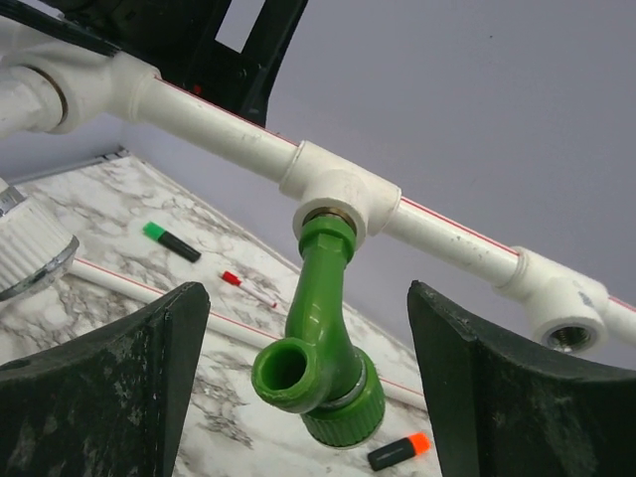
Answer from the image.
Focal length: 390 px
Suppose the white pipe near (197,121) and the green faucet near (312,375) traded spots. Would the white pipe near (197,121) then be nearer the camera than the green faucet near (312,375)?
yes

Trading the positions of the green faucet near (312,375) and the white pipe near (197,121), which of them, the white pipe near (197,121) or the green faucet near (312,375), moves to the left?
the green faucet

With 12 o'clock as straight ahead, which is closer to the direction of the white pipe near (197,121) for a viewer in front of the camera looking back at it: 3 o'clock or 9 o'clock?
3 o'clock

